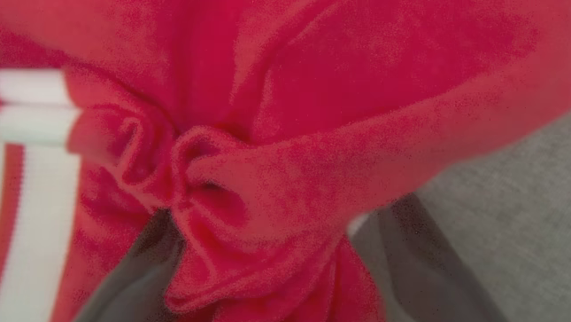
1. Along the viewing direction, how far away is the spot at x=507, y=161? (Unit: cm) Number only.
10
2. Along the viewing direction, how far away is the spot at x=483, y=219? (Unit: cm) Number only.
10
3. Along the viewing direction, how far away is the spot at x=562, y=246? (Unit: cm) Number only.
9
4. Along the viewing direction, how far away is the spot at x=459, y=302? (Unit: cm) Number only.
7
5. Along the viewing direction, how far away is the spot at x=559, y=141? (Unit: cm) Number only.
10
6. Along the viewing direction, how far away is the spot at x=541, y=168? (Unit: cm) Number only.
10
